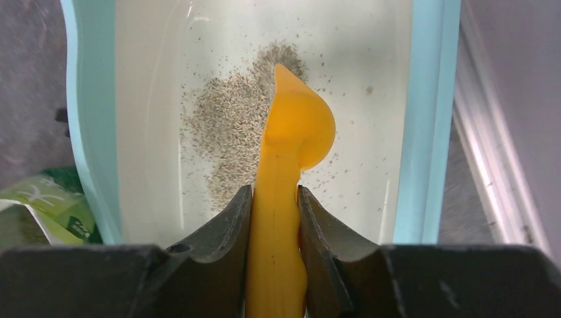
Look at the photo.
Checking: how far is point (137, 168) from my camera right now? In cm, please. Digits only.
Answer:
34.5
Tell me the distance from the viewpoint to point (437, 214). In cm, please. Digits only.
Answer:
20.9
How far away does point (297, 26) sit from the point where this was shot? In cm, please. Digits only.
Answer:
32.8
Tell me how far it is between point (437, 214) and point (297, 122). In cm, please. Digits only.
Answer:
12.9
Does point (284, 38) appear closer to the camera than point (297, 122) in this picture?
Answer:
No
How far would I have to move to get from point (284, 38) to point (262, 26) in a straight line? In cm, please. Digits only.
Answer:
3.0
